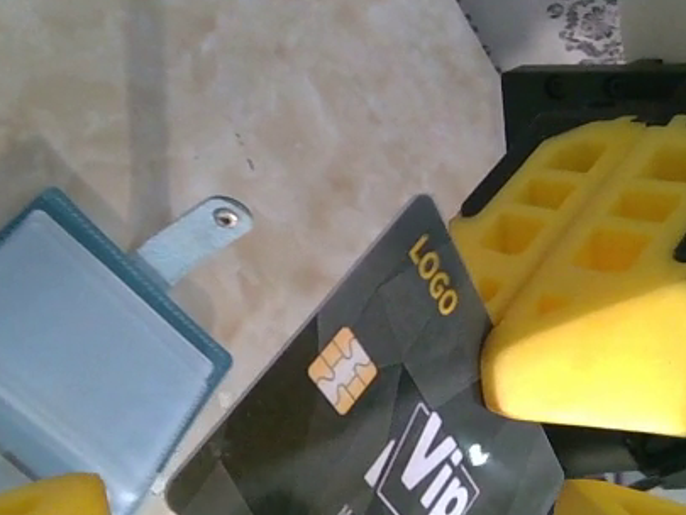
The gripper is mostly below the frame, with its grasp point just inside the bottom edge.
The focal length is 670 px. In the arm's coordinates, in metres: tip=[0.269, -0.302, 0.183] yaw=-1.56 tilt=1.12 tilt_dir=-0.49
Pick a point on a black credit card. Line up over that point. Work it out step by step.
Black credit card: at (354, 485)
Going straight down, the gripper lands at: (331, 511)
Error right in the picture ~ 0.003 m
Error up in the picture ~ 0.004 m
Picture right, in the arm's axes = (cos(yaw), sin(yaw)) = (cos(-1.56), sin(-1.56)) = (0.011, -1.000)
Picture up, in the arm's axes = (-sin(yaw), cos(yaw)) = (1.000, 0.011)
Move = error right * picture right + error up * picture up = 0.003 * (0.011, -1.000) + 0.004 * (1.000, 0.011) = (0.004, -0.003) m
Target = tip + move = (0.269, -0.302) + (0.004, -0.003) = (0.273, -0.305) m
Distance to move = sqrt(0.004**2 + (-0.003)**2) = 0.005 m
Already lined up (within 0.02 m)? 0.005 < 0.02, so yes
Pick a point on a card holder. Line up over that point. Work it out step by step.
Card holder: at (51, 348)
Going straight down, the gripper lands at: (331, 511)
Error right in the picture ~ 0.018 m, after correcting for the viewing angle (in raw pixels, the point is left of the landing spot)
Error up in the picture ~ 0.067 m
Picture right, in the arm's axes = (cos(yaw), sin(yaw)) = (cos(-1.56), sin(-1.56)) = (0.011, -1.000)
Picture up, in the arm's axes = (-sin(yaw), cos(yaw)) = (1.000, 0.011)
Move = error right * picture right + error up * picture up = 0.018 * (0.011, -1.000) + 0.067 * (1.000, 0.011) = (0.067, -0.017) m
Target = tip + move = (0.269, -0.302) + (0.067, -0.017) = (0.336, -0.319) m
Distance to move = sqrt(0.067**2 + (-0.017)**2) = 0.069 m
Already lined up (within 0.02 m)? 0.069 >= 0.02, so no
